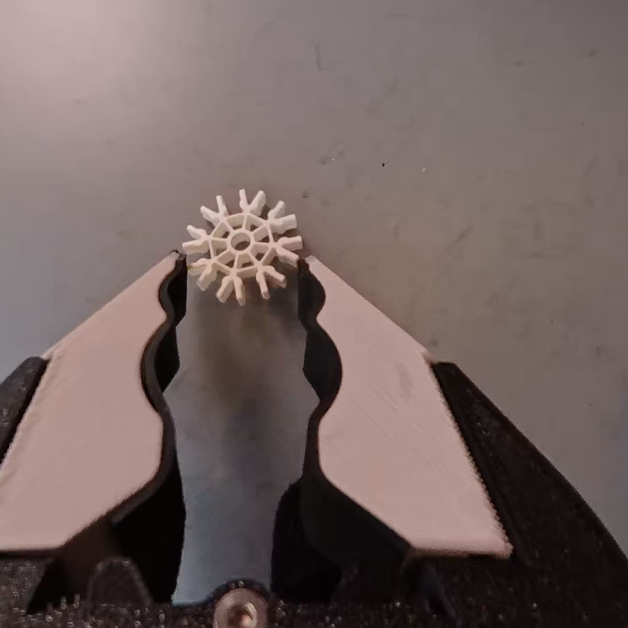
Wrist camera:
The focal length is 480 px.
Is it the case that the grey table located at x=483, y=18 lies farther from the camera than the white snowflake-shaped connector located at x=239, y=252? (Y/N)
Y
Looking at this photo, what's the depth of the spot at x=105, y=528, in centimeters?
6.2
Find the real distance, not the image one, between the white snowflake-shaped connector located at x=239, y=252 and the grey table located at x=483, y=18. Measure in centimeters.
11.7
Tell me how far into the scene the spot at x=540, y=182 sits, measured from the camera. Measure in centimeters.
17.2
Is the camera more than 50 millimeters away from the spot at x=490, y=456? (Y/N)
Y
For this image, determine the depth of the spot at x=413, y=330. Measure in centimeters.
16.5
